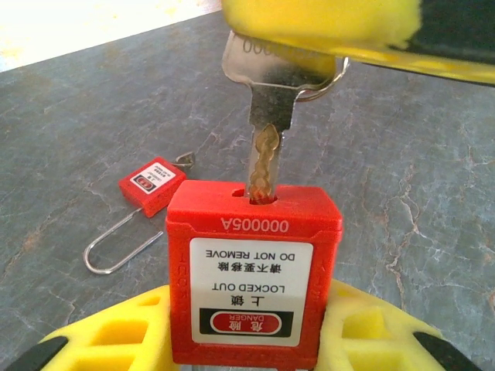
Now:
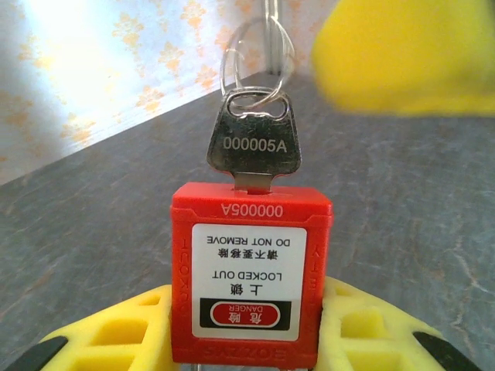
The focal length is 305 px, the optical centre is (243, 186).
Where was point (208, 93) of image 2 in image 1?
[171, 23]
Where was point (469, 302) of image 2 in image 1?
[407, 246]
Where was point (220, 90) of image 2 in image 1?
[185, 22]
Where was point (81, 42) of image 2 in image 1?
out of view
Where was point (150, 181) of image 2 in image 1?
[91, 108]
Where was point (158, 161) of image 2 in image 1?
[103, 89]
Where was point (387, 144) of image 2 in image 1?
[352, 91]
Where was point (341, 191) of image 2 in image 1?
[298, 133]
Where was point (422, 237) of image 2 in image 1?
[373, 184]
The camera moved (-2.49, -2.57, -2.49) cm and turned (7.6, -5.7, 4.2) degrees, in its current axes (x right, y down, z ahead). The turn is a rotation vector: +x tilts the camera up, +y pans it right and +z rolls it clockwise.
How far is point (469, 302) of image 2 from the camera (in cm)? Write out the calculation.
Same point in image 1: (407, 246)
Lens distortion: small
Corrected for the turn = (407, 246) rotated by (-7.6, 5.7, -4.2) degrees = (461, 280)
Parallax in y = 280 − 302 = -22 px
Pixels from centre = 280 − 186 = 94 px
Depth = (focal length × move down − pixels from centre × move ahead) / parallax = (305 × (-2.57) − 94 × (-2.49)) / (-22) = (-783.85 − (-234.06)) / (-22) = -549.79 / (-22) = 25.0 cm
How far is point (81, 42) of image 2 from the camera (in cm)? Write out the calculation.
Same point in image 1: out of view, so can't triangulate
Estimated depth ≈ 47.5 cm
